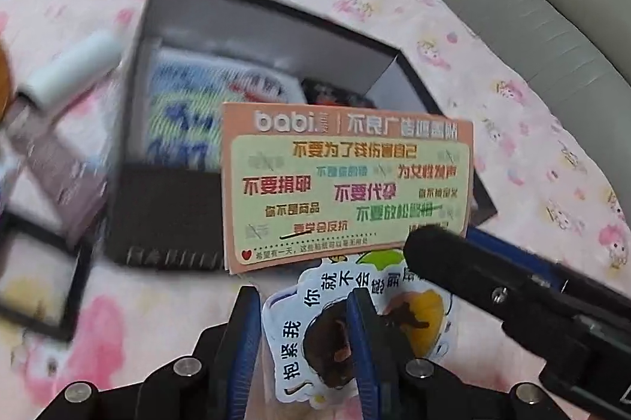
Question: What gripper opening do I need for the cartoon sticker card at (x=312, y=180)? Measure in millimeters. Just the number.
Answer: 52

Question: Which one is closer up, the cartoon sticker card at (x=312, y=180) or the white roll?
Answer: cartoon sticker card

